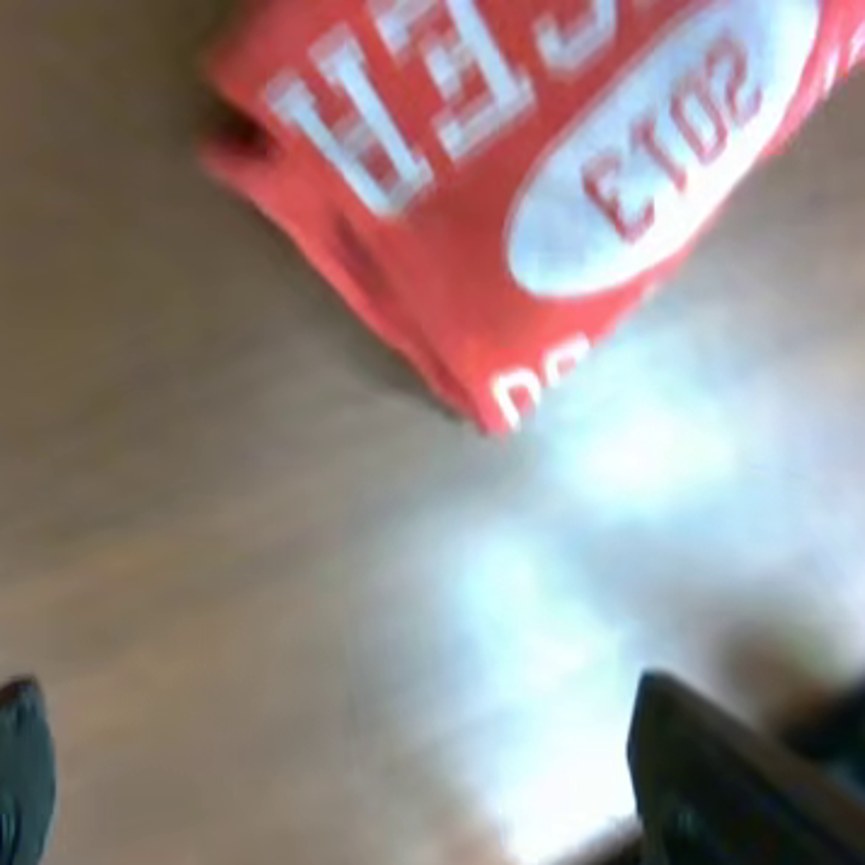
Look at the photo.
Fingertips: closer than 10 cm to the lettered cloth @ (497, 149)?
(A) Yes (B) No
(B) No
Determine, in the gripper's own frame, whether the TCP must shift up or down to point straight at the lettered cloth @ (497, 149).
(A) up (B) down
(A) up
